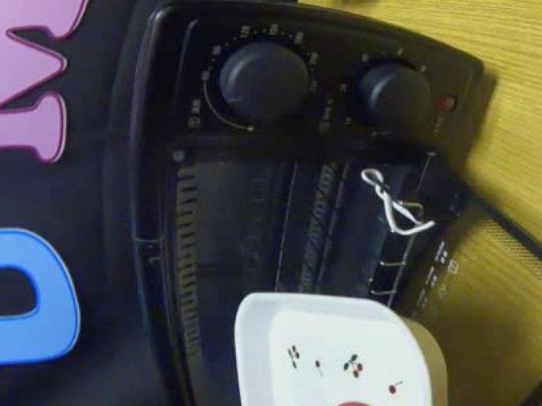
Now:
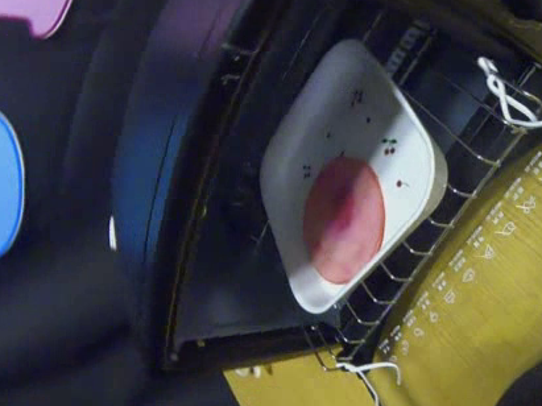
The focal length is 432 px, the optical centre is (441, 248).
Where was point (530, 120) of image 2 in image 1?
[415, 225]
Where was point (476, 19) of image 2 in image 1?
[345, 140]
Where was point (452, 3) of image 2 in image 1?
[302, 142]
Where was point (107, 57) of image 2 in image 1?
[115, 166]
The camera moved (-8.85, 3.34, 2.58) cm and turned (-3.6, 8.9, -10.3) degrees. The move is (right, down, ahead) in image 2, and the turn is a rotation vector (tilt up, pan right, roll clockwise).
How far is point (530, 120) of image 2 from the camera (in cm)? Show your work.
Match in image 1: (415, 225)
Lens distortion: too large to triangulate
Depth by eye ~ 20.1 cm
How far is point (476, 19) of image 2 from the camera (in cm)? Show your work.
Match in image 1: (345, 140)
Lens distortion: too large to triangulate
Depth by eye ~ 16.8 cm
